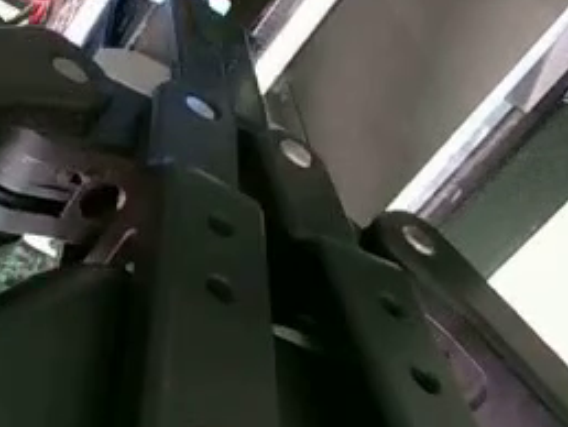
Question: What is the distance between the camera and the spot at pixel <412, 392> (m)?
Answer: Around 0.087 m.

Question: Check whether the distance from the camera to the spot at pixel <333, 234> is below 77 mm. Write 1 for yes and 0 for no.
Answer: 0

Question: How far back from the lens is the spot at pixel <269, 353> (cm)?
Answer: Roughly 8.2 cm from the viewpoint.

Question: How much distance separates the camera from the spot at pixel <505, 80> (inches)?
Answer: It's about 7.3 in away.

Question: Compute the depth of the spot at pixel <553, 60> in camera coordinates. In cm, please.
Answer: The spot at pixel <553, 60> sits about 18.3 cm away.

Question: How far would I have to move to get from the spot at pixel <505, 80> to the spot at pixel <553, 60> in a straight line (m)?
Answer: 0.010 m

